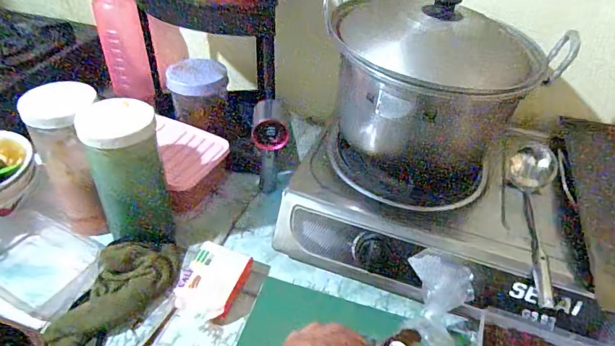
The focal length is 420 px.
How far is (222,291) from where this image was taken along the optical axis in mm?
545

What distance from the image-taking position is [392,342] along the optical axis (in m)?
0.481

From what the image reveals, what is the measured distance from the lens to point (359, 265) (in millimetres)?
562

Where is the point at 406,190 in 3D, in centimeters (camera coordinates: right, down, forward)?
(14.7, 2.6, 62.2)

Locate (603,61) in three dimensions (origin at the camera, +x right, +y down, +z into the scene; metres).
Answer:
(0.501, -0.188, 0.710)

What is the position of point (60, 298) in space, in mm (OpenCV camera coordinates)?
(-315, 160, 534)

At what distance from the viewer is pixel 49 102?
523 millimetres

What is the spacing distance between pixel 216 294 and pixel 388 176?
0.955ft

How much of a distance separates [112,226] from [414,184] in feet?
1.423

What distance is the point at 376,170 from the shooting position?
618 millimetres

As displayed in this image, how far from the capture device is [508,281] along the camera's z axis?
1.692 ft

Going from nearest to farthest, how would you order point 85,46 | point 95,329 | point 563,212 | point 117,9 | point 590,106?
point 95,329, point 563,212, point 590,106, point 117,9, point 85,46

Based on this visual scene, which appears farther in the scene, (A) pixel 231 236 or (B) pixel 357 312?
(A) pixel 231 236

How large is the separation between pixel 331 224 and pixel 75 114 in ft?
1.150

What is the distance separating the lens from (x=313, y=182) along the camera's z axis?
2.154 feet

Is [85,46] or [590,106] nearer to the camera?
[590,106]

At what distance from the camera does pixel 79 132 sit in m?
0.491

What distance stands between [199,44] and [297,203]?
19.27 inches

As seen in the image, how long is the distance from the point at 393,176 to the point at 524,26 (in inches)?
13.56

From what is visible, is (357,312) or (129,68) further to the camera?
(129,68)

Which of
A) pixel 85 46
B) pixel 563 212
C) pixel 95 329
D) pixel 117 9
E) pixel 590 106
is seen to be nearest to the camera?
pixel 95 329

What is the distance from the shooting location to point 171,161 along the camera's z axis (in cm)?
66.4

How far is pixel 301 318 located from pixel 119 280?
0.244 metres
